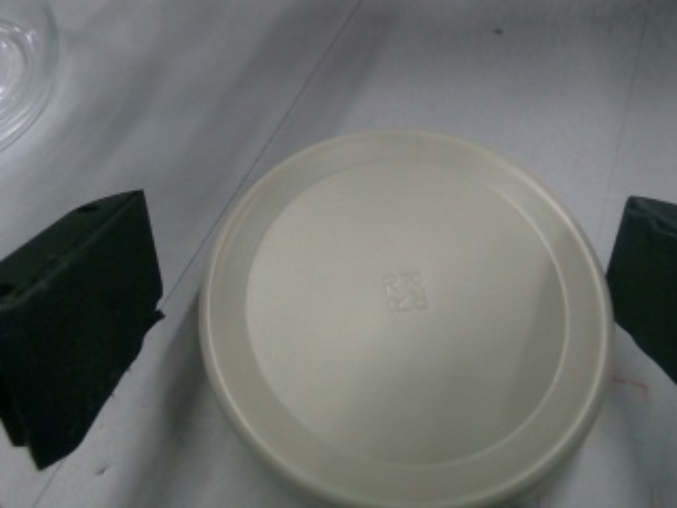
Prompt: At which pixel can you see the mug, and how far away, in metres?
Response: no mug visible

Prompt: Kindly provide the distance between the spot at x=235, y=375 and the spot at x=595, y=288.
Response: ~0.065 metres

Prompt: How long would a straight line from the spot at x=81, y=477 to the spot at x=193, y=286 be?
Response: ~0.045 metres

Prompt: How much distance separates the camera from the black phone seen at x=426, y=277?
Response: not in view

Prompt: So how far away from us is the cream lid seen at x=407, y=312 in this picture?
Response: ~0.090 metres

